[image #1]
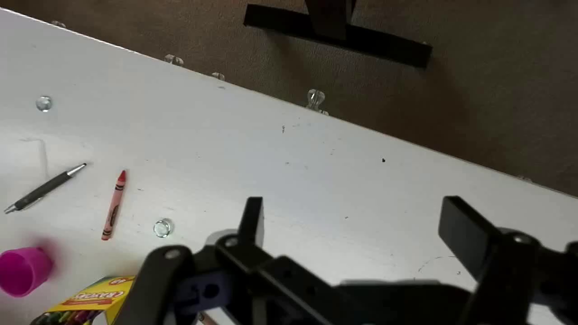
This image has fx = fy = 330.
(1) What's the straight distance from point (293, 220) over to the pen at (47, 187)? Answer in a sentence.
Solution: The distance separating point (293, 220) and the pen at (47, 187) is roughly 314 mm.
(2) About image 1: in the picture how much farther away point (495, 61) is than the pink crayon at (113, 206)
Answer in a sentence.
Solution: Depth-wise, point (495, 61) exceeds the pink crayon at (113, 206) by 665 mm.
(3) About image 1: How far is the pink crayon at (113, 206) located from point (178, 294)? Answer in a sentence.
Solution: The Euclidean distance from the pink crayon at (113, 206) to point (178, 294) measures 368 mm.
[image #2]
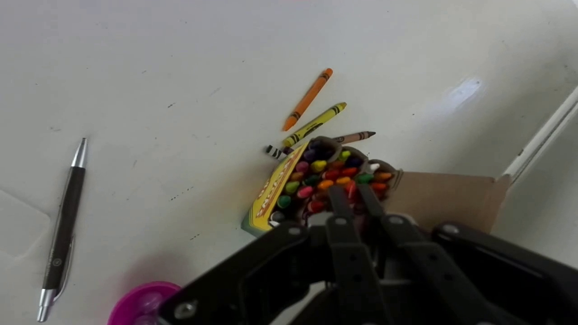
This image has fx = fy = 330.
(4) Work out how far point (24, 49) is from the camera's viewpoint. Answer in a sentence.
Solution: The distance between the lens and point (24, 49) is 271 mm.
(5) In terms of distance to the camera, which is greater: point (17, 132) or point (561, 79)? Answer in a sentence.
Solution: As for point (17, 132) and point (561, 79), the farther away is point (561, 79).
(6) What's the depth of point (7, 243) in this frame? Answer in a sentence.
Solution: The photo places point (7, 243) at a depth of 242 mm.
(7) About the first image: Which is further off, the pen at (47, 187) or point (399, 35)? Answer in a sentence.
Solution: Between the pen at (47, 187) and point (399, 35), the object deeper in the scene is point (399, 35).
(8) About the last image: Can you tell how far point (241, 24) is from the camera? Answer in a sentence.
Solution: As far as I can tell, point (241, 24) is 342 mm from the camera.
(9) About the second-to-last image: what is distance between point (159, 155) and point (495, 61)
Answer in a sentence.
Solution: As the crow flies, point (159, 155) to point (495, 61) is 1114 mm.
